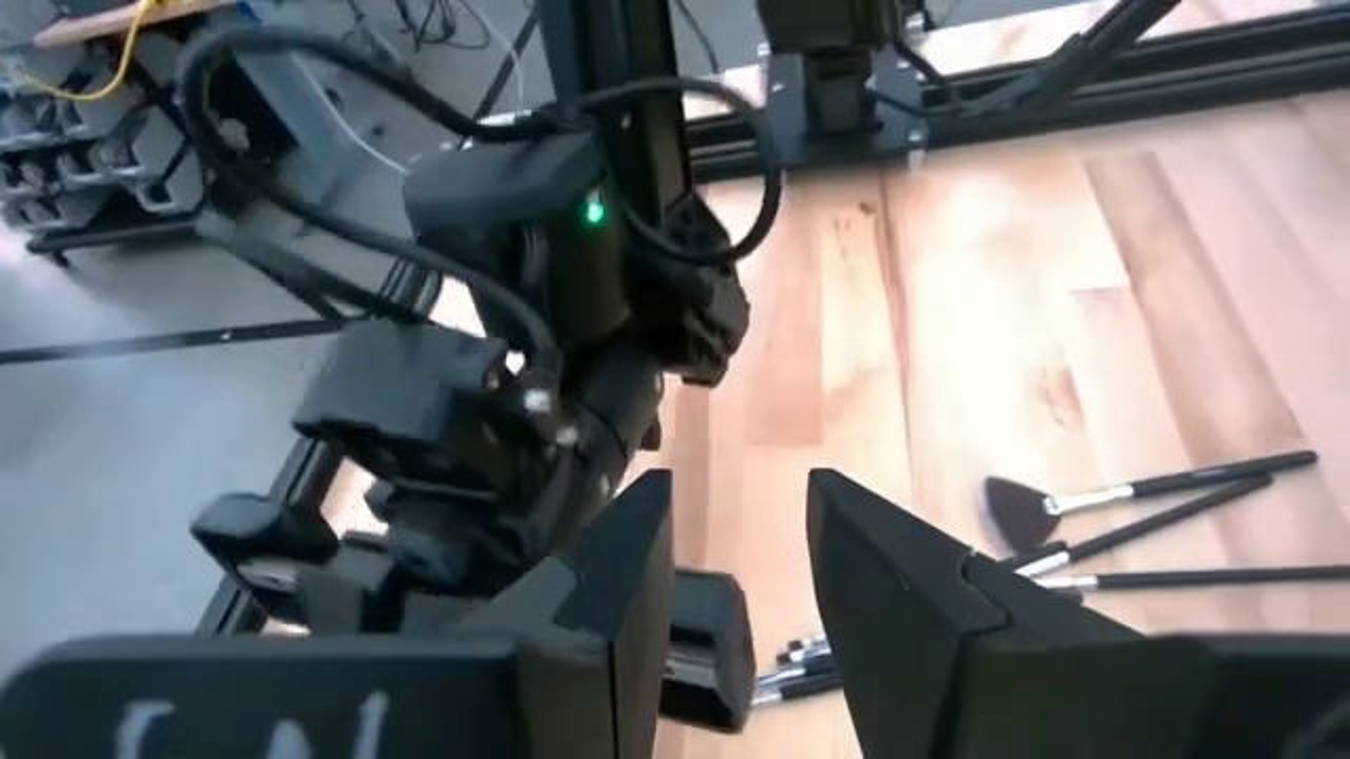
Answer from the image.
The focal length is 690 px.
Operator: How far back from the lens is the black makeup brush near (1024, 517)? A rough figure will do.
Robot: 338 mm
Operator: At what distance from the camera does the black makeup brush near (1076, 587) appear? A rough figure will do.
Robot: 313 mm
